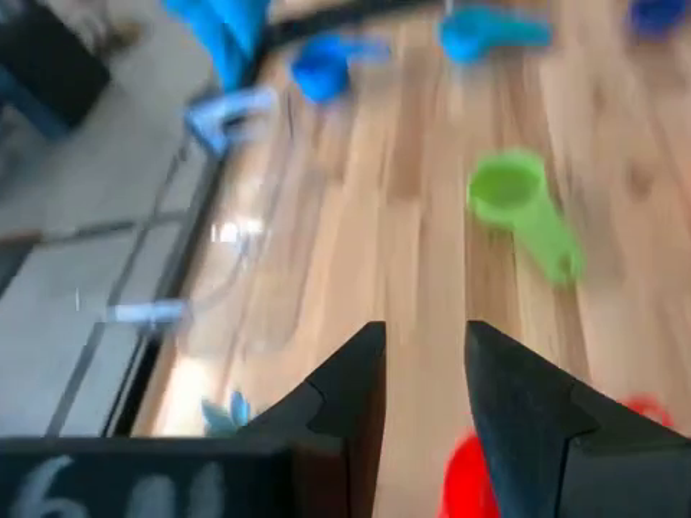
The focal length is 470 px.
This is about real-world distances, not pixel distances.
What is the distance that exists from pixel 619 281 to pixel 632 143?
14.7cm

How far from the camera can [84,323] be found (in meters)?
2.10

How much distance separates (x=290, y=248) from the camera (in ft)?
1.67

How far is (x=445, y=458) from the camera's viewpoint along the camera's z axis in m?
0.32

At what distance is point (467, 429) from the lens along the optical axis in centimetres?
32.7

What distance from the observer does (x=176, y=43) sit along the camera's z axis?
3.55 meters

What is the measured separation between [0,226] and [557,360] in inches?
136.18

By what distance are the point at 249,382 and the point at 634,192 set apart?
0.38 m

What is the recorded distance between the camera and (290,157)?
60.3 cm

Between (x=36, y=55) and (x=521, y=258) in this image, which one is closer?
(x=521, y=258)

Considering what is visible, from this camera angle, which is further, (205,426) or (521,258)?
(205,426)

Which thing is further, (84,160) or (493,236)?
(84,160)

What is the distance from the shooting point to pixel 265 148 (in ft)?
2.08

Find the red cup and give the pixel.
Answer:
(465, 475)

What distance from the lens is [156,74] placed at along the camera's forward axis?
337.4 centimetres

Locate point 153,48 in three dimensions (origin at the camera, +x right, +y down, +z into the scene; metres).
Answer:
(-1.446, -1.598, 3.670)

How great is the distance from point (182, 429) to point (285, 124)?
1.334 feet

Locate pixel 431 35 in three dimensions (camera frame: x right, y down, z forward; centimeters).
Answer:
(11.7, -30.5, 62.7)
